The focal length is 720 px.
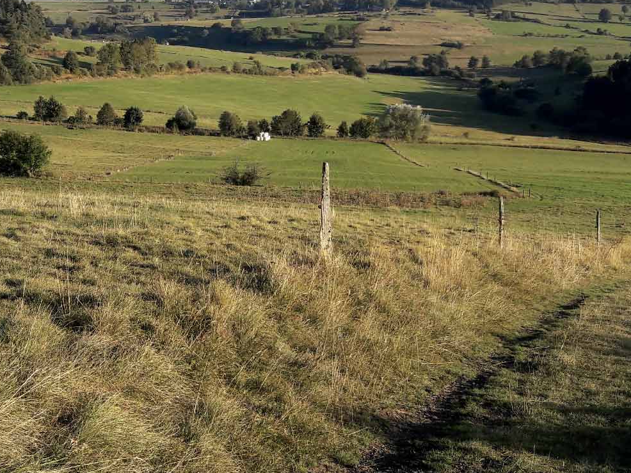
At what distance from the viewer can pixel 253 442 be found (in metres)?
7.04

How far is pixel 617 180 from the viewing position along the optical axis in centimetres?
6078

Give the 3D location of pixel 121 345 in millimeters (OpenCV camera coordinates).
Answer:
(-2074, 1155, 7633)

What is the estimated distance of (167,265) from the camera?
11.5 m

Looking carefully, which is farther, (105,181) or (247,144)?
(247,144)

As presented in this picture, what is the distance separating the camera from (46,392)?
6067mm

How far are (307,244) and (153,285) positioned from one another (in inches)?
203

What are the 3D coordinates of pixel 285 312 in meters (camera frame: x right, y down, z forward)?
(-0.45, 1.01, 10.02)

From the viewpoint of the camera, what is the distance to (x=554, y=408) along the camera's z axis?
8.67 metres

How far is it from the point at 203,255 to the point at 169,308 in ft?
11.8

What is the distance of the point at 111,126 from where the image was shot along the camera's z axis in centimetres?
7656

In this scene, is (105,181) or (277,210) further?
(105,181)

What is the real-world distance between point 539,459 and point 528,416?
1.04 metres

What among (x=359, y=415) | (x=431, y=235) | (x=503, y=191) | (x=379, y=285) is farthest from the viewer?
(x=503, y=191)

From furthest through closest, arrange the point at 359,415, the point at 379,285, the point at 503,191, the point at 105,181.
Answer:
the point at 503,191 → the point at 105,181 → the point at 379,285 → the point at 359,415

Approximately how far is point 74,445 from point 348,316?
5.46 meters

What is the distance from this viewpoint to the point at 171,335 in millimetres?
8279

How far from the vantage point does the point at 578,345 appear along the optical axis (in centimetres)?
1153

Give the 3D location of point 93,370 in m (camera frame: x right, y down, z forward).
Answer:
(-2.12, 1.27, 6.78)

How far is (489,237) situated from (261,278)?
40.2 feet

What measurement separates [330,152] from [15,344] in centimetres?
6482

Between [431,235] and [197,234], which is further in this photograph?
[431,235]

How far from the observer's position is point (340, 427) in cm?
781
